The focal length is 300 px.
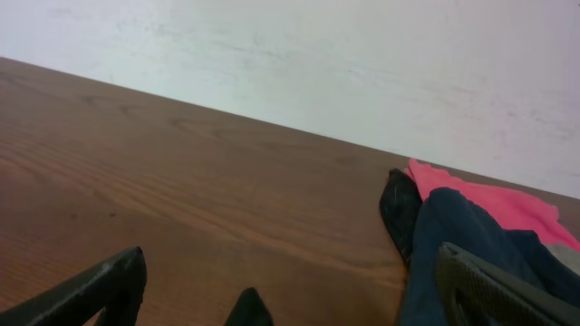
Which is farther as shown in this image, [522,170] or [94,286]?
[522,170]

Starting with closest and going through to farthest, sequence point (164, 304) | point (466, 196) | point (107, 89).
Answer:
point (164, 304), point (466, 196), point (107, 89)

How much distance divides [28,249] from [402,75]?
58.3 centimetres

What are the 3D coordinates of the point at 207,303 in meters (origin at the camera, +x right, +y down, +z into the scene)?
(-0.071, 0.127, 0.261)

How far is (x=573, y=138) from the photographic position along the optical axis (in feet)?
1.724

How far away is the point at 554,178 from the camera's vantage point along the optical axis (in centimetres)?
56.4

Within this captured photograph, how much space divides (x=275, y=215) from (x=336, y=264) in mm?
99

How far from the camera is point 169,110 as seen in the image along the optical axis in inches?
23.99

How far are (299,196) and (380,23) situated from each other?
1.114 ft

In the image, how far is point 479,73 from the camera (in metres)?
0.513

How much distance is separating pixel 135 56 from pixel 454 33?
637 mm

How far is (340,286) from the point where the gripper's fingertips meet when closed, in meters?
0.231

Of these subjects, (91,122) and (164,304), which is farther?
(91,122)

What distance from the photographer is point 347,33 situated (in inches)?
20.88

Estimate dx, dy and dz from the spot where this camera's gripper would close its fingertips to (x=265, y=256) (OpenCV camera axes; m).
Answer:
(-0.024, 0.068, 0.223)

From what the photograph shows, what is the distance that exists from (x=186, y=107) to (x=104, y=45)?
0.770ft

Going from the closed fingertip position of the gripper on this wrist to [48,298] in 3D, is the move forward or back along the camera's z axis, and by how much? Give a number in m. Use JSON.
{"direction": "back", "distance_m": 0.034}

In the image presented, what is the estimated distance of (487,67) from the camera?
1.661 ft

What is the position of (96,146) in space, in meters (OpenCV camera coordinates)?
(-0.294, -0.024, 0.450)

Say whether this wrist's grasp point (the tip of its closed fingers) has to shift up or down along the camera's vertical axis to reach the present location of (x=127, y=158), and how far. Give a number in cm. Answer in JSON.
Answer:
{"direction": "up", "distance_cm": 4.0}

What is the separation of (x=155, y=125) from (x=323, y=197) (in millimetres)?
340

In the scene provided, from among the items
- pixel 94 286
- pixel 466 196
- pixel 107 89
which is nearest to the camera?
pixel 94 286

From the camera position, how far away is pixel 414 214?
0.393 m

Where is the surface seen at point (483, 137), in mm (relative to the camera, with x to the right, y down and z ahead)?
(375, -47, 558)

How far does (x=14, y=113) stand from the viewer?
49.7cm

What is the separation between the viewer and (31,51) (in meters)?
0.699

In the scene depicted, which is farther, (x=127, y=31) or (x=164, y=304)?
(x=127, y=31)
